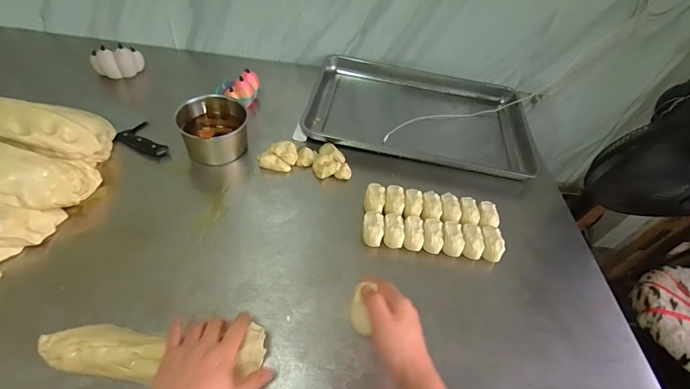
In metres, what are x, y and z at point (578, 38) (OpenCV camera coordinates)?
(0.681, -0.453, 1.019)

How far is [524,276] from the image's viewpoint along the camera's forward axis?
0.71 m

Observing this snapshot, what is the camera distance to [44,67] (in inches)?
49.00

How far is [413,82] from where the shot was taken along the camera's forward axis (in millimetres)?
1160

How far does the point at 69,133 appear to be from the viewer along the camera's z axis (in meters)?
0.73

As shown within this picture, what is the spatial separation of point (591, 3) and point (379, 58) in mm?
590

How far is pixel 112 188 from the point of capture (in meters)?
0.80

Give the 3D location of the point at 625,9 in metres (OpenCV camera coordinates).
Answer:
(0.759, -0.499, 0.945)

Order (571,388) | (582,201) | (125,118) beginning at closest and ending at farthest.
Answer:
(571,388) → (125,118) → (582,201)

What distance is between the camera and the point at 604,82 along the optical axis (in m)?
1.11

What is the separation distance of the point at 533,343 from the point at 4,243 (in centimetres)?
94.8

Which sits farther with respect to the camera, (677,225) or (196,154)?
(677,225)

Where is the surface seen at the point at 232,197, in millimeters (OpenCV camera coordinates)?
(-254, 6, 787)

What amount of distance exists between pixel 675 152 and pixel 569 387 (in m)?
0.51

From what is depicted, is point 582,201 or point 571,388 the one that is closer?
point 571,388

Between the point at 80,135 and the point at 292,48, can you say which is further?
the point at 292,48

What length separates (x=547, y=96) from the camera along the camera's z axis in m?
1.17

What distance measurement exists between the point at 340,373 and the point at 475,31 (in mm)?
1014

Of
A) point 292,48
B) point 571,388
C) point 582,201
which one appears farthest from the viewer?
point 292,48

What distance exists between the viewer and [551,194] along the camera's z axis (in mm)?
883

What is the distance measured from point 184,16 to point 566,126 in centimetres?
132.8

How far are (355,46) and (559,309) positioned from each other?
89.3 cm

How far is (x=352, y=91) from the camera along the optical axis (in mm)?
1183
